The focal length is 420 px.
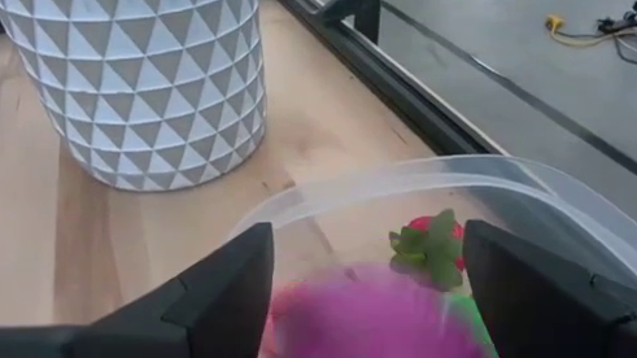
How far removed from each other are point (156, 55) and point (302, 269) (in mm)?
123

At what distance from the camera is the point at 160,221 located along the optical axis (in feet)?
0.773

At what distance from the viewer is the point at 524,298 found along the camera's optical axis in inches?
3.06

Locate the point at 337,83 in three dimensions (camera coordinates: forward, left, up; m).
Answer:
(0.346, -0.016, 0.079)

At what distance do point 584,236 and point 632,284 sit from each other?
24 mm

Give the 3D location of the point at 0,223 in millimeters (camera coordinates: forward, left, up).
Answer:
(234, 174, -24)

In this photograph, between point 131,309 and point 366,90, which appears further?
point 366,90

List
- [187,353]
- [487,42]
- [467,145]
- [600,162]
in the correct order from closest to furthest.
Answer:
[187,353]
[467,145]
[600,162]
[487,42]

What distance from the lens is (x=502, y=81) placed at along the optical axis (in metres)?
2.022

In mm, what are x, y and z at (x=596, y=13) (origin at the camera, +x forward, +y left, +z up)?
(2658, -1816, 1081)

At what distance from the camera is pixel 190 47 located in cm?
19.8

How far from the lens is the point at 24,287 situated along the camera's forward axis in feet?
0.673

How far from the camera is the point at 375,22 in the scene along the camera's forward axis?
1.431 feet

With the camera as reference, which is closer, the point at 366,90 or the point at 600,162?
the point at 366,90

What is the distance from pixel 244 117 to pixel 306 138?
0.056 meters

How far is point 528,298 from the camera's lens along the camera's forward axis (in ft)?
0.250

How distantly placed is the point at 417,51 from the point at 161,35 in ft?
7.379

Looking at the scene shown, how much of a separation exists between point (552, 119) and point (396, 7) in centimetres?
136.6

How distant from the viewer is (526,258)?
80mm

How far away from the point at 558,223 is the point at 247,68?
0.175m

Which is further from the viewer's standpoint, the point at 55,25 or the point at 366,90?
the point at 366,90

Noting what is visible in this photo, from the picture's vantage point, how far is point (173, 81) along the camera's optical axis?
0.204m

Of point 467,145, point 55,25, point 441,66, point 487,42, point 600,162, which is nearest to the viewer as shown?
point 55,25
